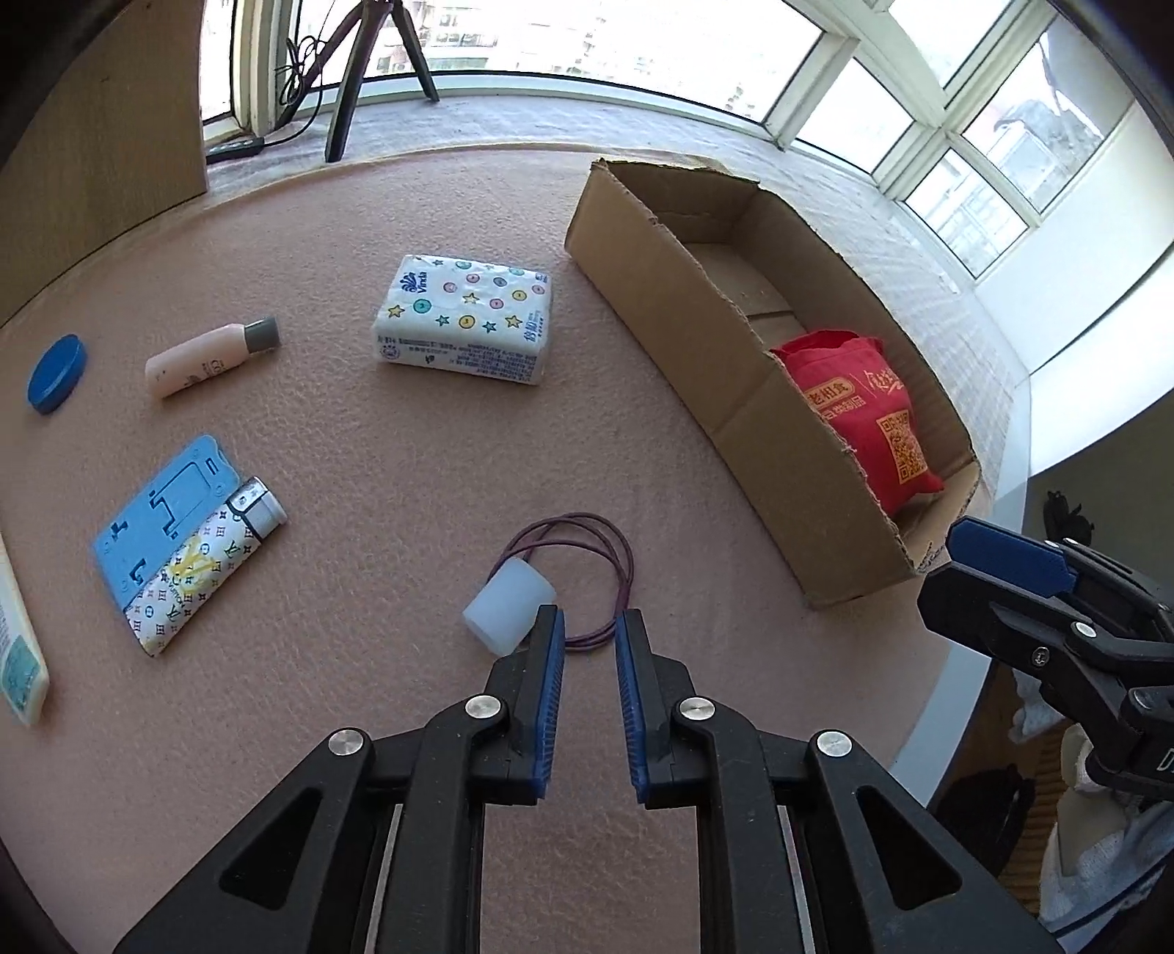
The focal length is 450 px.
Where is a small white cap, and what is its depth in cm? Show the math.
Pixel: (503, 610)
Endpoints: (480, 639), (537, 572)
Span in pixels = √((537 - 480)² + (639 - 572)²) = 88 px
Real span ≈ 3.0 cm
Depth = focal length × real span / span in pixels = 450 × 3.0 / 88 = 15.3 cm
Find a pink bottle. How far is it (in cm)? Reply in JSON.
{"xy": [218, 349], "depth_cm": 14.2}
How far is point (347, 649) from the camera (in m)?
0.134
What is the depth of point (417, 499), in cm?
16.4
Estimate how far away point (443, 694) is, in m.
0.139
